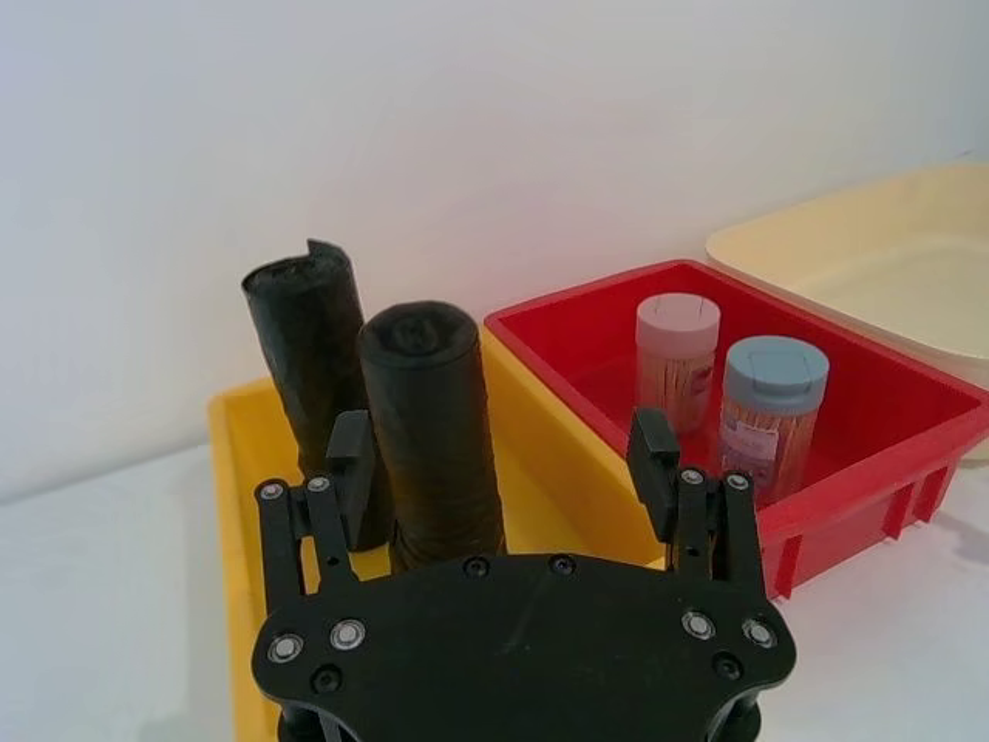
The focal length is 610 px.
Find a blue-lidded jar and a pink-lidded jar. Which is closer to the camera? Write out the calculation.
Blue-lidded jar: at (773, 408), depth ≈ 32.0 cm
Pink-lidded jar: at (679, 364), depth ≈ 38.9 cm
Depths: 32.0 < 38.9
Closer: blue-lidded jar
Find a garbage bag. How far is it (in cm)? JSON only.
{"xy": [430, 419], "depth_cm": 21.9}
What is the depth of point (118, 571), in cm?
35.4
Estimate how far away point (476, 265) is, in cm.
47.0
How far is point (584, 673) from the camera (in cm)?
9.8
